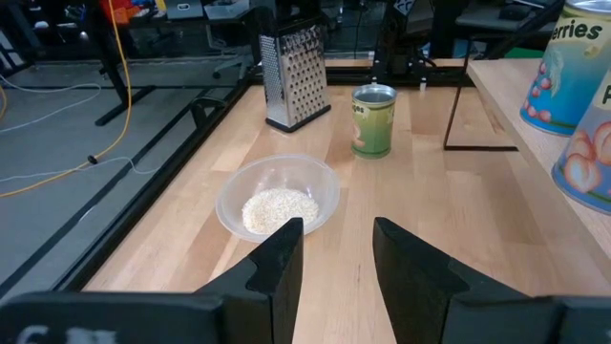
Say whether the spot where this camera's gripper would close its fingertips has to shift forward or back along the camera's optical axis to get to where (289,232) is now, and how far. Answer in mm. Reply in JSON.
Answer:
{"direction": "back", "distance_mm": 18}

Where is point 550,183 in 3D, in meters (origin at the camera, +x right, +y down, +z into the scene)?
(0.185, 0.007, 0.233)

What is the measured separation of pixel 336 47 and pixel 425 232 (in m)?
3.405

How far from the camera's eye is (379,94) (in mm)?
480

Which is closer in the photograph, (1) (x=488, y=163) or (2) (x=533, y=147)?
(2) (x=533, y=147)

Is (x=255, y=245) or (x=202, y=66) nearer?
(x=255, y=245)

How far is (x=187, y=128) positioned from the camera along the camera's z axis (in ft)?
8.030

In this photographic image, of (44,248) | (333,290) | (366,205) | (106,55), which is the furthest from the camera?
(106,55)

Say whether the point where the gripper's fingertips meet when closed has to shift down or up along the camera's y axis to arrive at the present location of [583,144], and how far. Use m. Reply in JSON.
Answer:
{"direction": "up", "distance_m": 0.039}

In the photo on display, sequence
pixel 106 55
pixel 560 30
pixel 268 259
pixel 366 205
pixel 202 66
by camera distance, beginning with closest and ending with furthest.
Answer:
pixel 268 259 < pixel 560 30 < pixel 366 205 < pixel 106 55 < pixel 202 66

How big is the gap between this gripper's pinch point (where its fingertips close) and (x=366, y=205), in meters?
0.325

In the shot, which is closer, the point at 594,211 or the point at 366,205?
the point at 594,211

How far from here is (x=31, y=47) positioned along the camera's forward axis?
143.83 inches

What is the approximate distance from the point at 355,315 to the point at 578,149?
0.231m

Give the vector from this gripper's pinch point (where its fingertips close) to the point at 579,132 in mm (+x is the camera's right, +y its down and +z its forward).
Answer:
(170, -48, 94)

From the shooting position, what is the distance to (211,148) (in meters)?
0.575

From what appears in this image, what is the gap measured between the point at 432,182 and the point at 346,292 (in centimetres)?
21.9

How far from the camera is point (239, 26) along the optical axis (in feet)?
8.418

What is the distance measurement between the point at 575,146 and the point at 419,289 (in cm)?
21.2

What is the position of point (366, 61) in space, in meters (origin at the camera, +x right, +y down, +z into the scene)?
(0.151, -0.297, 0.807)

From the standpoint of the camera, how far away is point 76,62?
12.233 ft

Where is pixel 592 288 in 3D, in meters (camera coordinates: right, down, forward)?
(0.287, 0.114, 0.310)

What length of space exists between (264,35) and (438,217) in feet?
1.278

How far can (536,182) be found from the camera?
43.1 centimetres

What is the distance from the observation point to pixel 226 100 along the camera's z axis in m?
0.688

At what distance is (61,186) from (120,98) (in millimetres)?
1189

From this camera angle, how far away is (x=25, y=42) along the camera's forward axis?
3634mm
